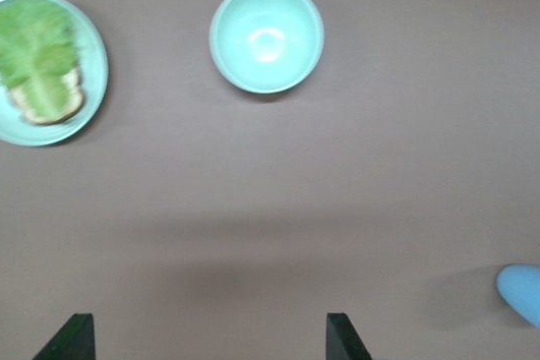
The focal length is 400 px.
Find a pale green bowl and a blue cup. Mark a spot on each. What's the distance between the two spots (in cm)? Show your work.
Pale green bowl: pixel (267, 25), depth ~ 52.3 cm
Blue cup: pixel (528, 286), depth ~ 49.2 cm
Difference in the image plane ~ 47.0 cm
Depth difference = 52.3 - 49.2 = 3.1 cm
Distance = sqrt(difference in the image plane**2 + depth difference**2) = sqrt(47.0**2 + 3.1**2) = 47.1 cm
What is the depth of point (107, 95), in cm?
54.9
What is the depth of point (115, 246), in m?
0.566
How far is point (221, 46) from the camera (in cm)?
51.1
